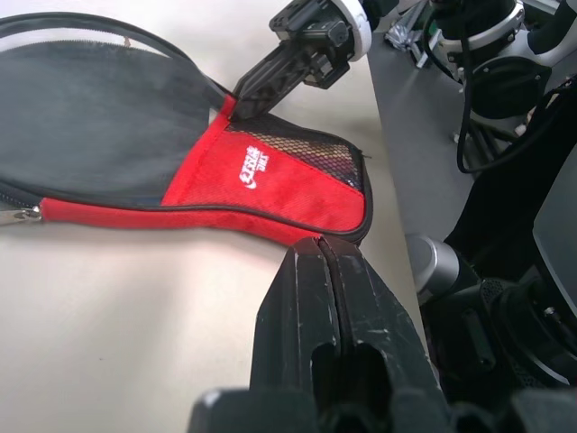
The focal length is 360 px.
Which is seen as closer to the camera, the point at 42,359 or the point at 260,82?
the point at 42,359

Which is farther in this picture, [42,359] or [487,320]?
[487,320]

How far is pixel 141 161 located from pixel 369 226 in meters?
0.150

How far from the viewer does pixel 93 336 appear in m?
0.150

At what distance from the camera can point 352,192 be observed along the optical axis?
0.248 metres

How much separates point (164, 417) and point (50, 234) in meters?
0.101

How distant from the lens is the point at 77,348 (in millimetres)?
144

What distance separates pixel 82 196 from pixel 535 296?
14.36 inches

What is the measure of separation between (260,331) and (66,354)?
4.65 inches

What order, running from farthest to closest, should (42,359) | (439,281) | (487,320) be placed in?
(439,281)
(487,320)
(42,359)

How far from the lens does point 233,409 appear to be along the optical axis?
0.049 m

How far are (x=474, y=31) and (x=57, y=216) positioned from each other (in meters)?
0.334

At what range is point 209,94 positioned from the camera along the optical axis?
0.264 metres

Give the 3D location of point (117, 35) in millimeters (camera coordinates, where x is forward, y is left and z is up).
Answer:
(259, 126, 137)

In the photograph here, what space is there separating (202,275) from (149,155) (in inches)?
3.37

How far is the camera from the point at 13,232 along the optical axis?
6.46 inches

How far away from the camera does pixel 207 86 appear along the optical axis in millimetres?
265

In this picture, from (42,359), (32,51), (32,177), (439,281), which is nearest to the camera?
(42,359)

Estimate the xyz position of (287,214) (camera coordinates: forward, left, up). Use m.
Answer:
(0.218, 0.001, 0.004)

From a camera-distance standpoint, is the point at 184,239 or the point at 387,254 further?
the point at 387,254

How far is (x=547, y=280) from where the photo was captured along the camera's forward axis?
0.951 ft

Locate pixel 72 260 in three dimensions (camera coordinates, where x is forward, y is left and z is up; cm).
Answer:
(16.6, 10.2, -1.9)

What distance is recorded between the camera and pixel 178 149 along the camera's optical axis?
227 mm
